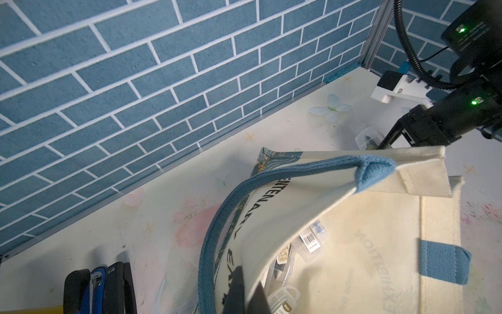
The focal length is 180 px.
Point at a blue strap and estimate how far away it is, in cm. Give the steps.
Position in the image: (445, 259)
Endpoints: (440, 279), (446, 244)
Span in pixels = sqrt((446 - 440)^2 + (279 - 244)^2) = 36 px
Actual span ≈ 4.1 cm
Depth = focal length * actual span / span in pixels = 180 * 4.1 / 36 = 20.5 cm
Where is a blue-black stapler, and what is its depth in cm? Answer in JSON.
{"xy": [98, 291], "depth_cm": 33.2}
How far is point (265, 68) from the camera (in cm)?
45.9
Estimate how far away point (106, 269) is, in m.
0.361
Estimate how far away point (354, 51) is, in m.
0.589
